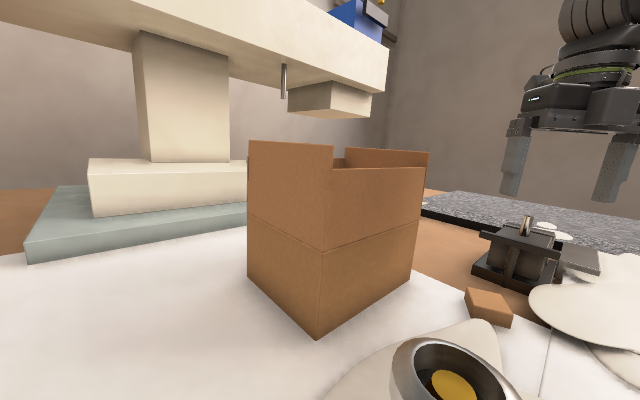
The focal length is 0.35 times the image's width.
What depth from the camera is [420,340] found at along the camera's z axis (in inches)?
4.44

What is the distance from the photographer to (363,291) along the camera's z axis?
278 mm

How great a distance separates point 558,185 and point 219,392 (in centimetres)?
256.5

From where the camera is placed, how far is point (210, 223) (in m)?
0.489

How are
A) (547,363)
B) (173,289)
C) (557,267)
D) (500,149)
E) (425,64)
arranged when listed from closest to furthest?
(547,363), (173,289), (557,267), (500,149), (425,64)

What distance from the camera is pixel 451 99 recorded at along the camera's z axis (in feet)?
7.717

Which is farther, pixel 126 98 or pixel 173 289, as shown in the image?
pixel 126 98

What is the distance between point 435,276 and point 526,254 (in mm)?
140

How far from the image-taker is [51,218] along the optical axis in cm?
41.6

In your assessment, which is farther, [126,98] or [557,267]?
[126,98]

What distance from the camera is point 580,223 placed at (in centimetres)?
73.4

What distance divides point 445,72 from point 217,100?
8.052 ft

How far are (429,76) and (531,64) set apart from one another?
0.817 m

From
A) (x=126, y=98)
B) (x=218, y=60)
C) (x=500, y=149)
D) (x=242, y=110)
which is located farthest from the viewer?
(x=500, y=149)

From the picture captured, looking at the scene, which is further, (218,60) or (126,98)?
(126,98)

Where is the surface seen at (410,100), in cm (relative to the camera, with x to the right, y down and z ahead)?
(99.6, -109.5, 265.2)

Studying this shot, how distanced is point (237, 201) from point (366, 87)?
692 mm

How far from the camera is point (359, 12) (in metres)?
1.007

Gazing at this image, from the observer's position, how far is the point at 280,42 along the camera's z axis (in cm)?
65.6

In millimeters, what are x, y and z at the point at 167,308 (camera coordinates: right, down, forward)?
(-169, 121, 268)

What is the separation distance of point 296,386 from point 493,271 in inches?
14.63

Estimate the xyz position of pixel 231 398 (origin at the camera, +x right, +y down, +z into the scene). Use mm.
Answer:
(-66, 148, 179)

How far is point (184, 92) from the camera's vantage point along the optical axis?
2.131ft
